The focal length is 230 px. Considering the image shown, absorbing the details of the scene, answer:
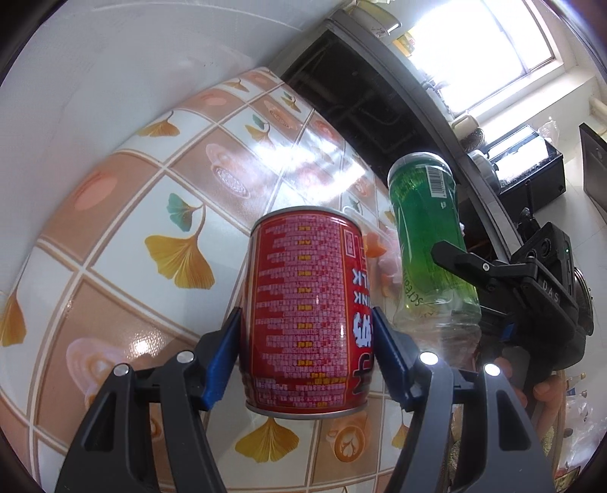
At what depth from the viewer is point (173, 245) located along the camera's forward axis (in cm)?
13.9

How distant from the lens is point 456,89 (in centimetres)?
105.8

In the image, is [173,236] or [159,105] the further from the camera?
[159,105]

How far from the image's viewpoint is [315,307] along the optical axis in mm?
92

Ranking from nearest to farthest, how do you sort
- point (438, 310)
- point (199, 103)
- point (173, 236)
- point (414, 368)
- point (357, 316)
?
point (414, 368)
point (357, 316)
point (438, 310)
point (173, 236)
point (199, 103)

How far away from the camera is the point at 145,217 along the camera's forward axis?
0.421 feet

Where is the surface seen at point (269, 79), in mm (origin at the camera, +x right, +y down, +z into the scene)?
(-73, -387, 399)

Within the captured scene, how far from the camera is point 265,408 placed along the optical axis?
0.081 meters

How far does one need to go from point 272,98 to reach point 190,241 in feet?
1.133

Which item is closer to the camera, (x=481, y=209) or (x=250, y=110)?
(x=250, y=110)

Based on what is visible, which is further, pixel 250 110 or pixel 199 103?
pixel 250 110

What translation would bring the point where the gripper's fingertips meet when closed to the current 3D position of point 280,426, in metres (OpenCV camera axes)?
(-0.016, 0.091, 0.008)

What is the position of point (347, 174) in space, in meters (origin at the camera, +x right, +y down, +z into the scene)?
(0.082, -0.150, 0.408)

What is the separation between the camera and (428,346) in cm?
11.3

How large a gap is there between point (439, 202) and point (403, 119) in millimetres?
1272

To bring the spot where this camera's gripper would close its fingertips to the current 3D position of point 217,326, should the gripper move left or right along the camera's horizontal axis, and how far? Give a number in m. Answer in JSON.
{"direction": "left", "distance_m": 0.056}

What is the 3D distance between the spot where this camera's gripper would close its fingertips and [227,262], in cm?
7.4

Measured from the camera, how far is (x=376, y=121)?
116.1 cm

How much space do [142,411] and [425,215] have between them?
0.206 m

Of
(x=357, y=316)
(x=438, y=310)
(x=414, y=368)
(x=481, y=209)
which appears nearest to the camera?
(x=414, y=368)

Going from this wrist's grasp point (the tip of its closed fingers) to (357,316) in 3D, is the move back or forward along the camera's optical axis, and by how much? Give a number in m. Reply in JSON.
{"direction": "back", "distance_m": 0.034}

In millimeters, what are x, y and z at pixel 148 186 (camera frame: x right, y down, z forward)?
(-112, -51, 137)

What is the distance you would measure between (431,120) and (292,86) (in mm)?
850

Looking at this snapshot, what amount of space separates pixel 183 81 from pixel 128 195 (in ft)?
0.613

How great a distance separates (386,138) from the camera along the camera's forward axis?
1215 mm

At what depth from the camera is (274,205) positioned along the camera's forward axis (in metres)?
0.235
